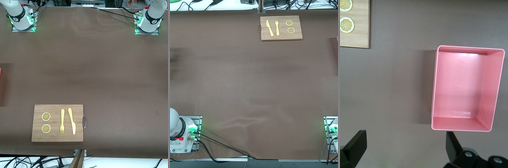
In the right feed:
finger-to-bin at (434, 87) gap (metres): 0.396
